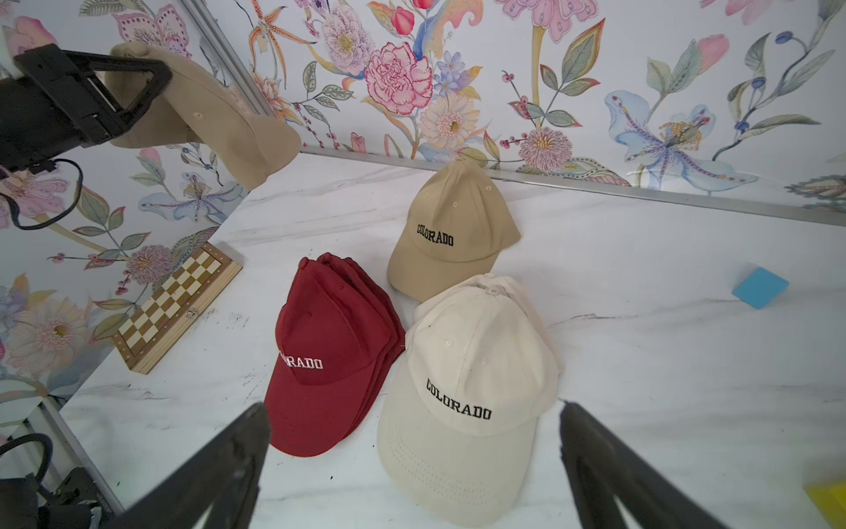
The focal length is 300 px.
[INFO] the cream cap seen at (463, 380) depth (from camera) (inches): 12.3
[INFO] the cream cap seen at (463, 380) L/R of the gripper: right
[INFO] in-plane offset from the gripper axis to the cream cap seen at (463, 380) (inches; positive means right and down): (2.0, 6.4)
